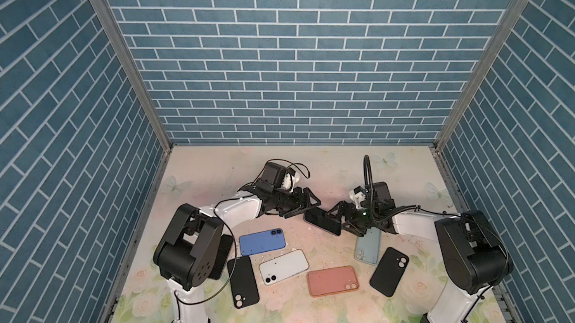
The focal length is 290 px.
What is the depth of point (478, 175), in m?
1.025
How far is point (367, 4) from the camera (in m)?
0.836
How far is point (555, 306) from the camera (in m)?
0.722
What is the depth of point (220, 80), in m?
1.028
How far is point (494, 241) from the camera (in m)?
0.518
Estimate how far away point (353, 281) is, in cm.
86.9
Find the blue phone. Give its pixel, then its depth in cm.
(255, 243), 95.4 cm
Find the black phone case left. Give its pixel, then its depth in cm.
(243, 284), 85.9 cm
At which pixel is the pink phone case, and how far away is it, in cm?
(329, 281), 87.1 cm
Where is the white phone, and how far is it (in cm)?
(290, 263), 90.2 cm
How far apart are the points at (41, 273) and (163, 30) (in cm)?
73.2
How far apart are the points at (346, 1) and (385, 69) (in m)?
0.277
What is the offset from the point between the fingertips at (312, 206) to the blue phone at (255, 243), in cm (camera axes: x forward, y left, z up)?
3.4, 19.0, -12.6
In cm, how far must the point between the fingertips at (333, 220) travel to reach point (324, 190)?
15.8
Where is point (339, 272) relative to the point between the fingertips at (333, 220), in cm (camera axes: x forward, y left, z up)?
-7.3, -0.9, -14.9
